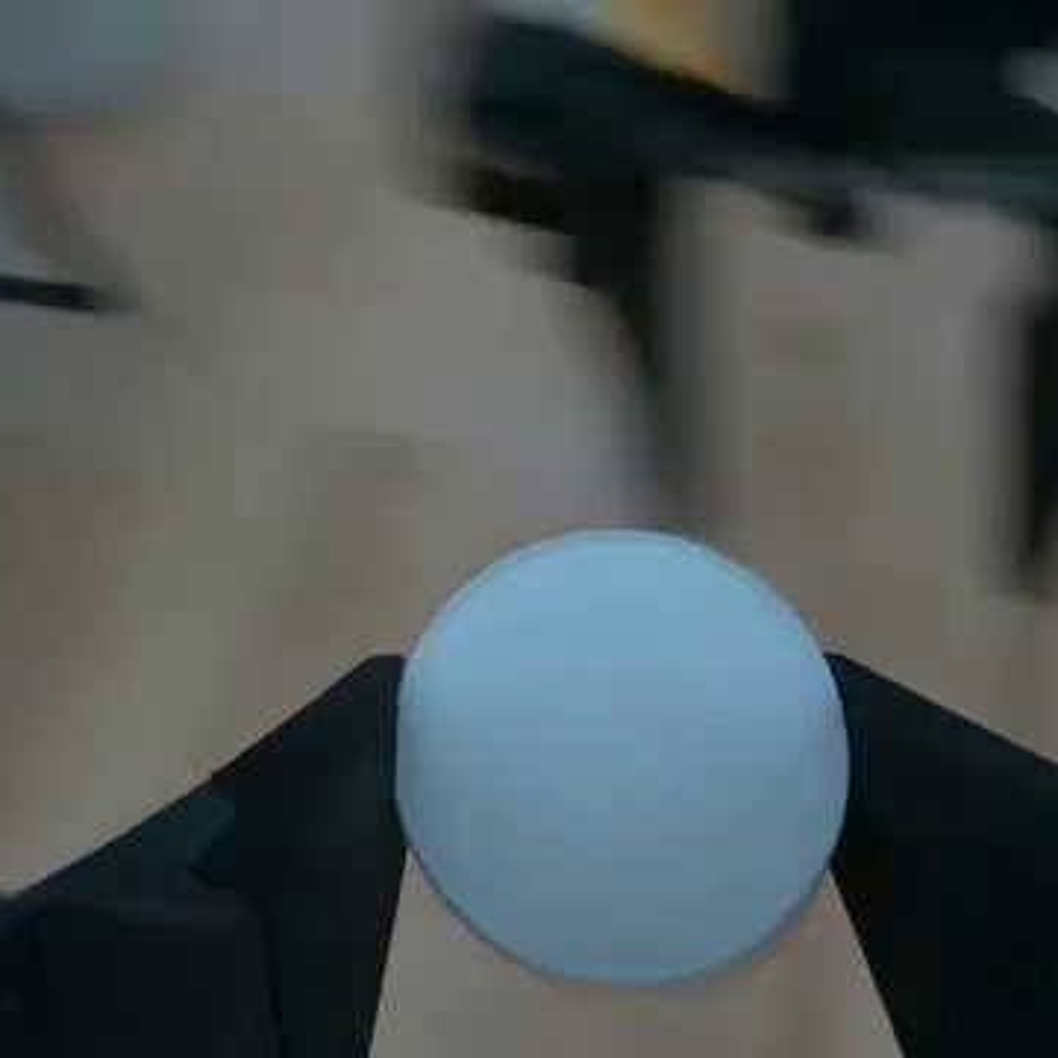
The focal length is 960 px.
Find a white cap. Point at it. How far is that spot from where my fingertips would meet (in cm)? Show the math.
Where the fingertips would meet: pixel (613, 704), depth ~ 11.0 cm
White cap: pixel (624, 747), depth ~ 8.9 cm
Ahead = object depth - fingertip depth = 8.9 - 11.0 = -2.1 cm
Right of the fingertips ~ -0.1 cm
Down from the fingertips ~ 0.1 cm
Distance = sqrt(ahead**2 + right**2 + down**2) = sqrt((-2.1)**2 + (-0.1)**2 + 0.1**2) = 2.1 cm
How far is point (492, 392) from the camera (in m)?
0.334
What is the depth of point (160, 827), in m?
0.067
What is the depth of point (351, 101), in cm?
39.8
